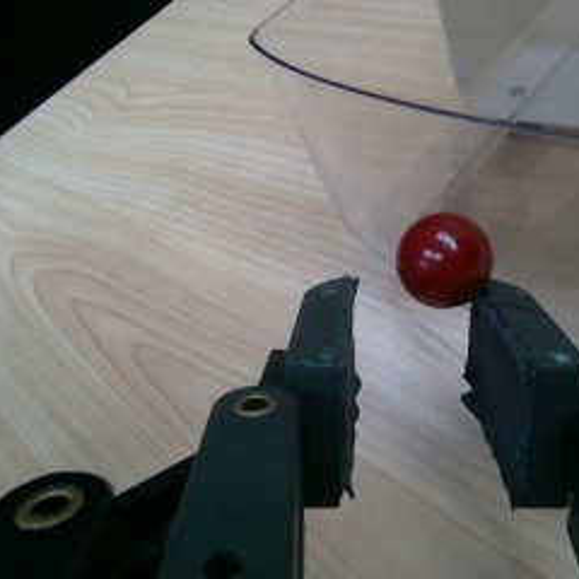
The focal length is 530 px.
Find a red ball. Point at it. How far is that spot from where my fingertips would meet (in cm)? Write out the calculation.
Where the fingertips would meet: pixel (412, 319), depth ≈ 11.2 cm
Red ball: pixel (445, 249), depth ≈ 8.8 cm
Forward = object depth - fingertip depth = 8.8 - 11.2 = -2.4 cm
Right of the fingertips ≈ 0.4 cm
Down from the fingertips ≈ -1.3 cm
Total distance = √(forward² + right² + down²) = √((-2.4)² + 0.4² + (-1.3)²) = 2.8 cm
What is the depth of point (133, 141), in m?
0.288
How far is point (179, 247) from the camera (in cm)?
21.6
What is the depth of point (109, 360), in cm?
18.9
